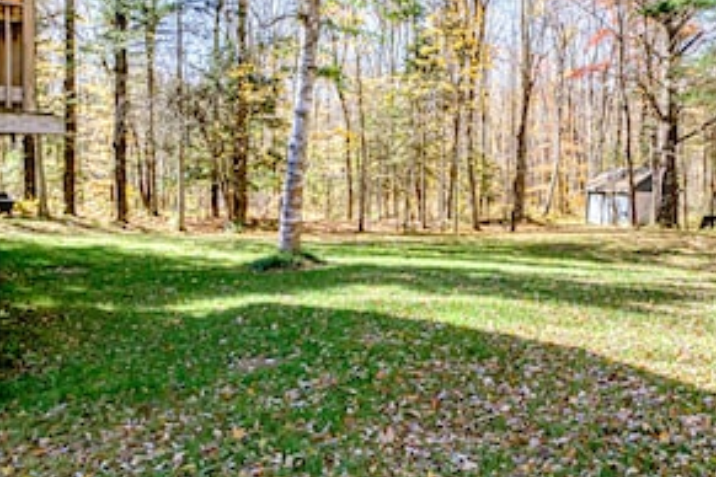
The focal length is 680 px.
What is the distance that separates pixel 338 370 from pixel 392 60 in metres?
21.2

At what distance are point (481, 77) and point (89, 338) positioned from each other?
19.4 metres

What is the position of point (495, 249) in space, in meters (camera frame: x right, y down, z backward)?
(3.53, 0.26, -16.85)

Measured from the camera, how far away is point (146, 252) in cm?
1475

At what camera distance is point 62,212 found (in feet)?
69.8

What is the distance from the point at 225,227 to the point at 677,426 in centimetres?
1688

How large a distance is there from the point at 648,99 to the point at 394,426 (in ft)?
57.2

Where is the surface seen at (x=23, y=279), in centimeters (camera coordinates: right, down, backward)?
(-485, 54, -1165)

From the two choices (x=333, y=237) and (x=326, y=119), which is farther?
(x=326, y=119)

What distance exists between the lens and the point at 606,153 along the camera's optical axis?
32.6 metres

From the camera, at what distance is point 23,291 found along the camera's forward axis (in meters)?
10.8

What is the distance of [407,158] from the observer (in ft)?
73.1

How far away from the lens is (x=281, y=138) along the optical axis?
23.0m

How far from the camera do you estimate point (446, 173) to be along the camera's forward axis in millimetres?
24688

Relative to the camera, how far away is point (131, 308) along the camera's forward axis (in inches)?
379

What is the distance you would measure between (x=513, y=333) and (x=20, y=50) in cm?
596

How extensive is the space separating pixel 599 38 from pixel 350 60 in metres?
9.75

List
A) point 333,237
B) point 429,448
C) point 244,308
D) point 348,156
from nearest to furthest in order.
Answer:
point 429,448 < point 244,308 < point 333,237 < point 348,156

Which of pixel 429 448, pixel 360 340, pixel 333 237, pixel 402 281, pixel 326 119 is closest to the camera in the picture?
pixel 429 448

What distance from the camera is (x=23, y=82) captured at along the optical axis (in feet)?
25.1

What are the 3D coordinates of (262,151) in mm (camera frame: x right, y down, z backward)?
(-2660, -2682, -21270)

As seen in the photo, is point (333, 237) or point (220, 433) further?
point (333, 237)

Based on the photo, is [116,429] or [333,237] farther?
[333,237]
